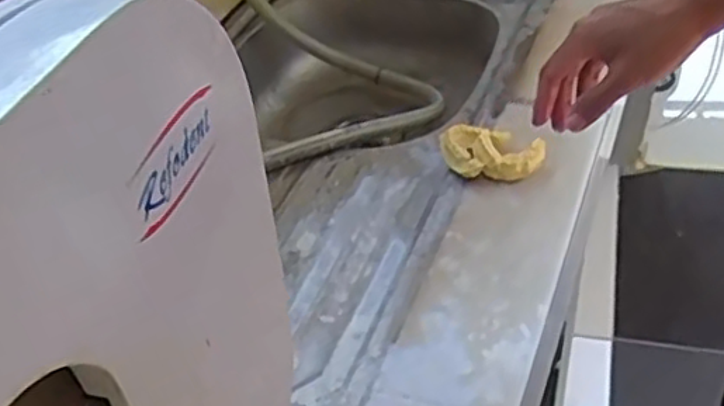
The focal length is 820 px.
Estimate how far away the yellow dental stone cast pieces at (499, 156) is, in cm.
78.2
